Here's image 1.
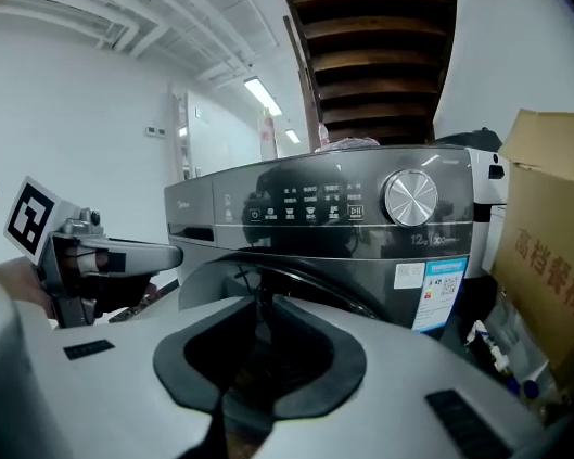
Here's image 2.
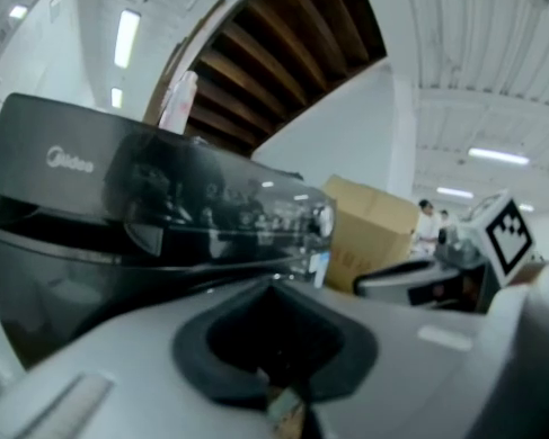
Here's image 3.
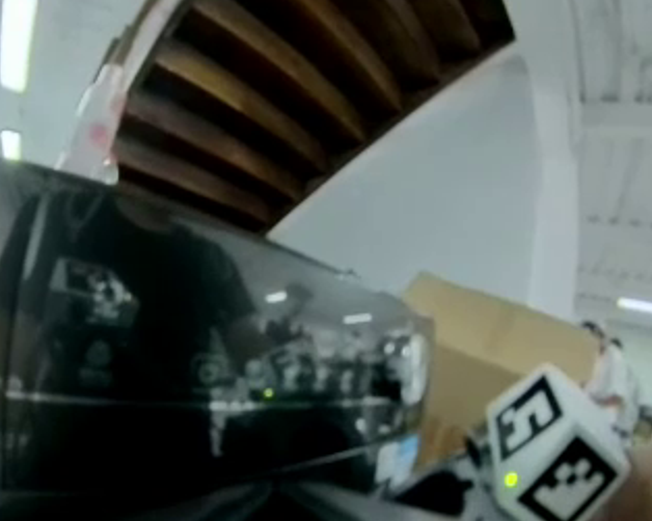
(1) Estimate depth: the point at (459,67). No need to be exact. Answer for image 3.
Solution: Around 162 centimeters
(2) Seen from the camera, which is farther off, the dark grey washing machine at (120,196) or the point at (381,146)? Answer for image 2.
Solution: The point at (381,146)
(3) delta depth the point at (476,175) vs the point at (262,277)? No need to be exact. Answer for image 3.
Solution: Around 139 centimeters
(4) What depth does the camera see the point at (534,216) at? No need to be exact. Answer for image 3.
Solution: Around 137 centimeters
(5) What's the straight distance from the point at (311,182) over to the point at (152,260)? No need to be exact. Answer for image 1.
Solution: Around 20 centimeters
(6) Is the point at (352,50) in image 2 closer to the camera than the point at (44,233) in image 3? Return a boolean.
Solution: False
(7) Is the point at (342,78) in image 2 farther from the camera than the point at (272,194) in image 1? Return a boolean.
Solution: True
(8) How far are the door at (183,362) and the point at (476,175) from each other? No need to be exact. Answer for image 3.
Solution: Around 171 centimeters
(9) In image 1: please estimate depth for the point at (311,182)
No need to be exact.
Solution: Around 20 centimeters
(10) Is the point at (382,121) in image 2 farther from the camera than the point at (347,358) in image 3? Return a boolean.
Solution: True
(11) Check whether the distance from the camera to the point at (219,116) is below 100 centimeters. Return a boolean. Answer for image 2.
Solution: False
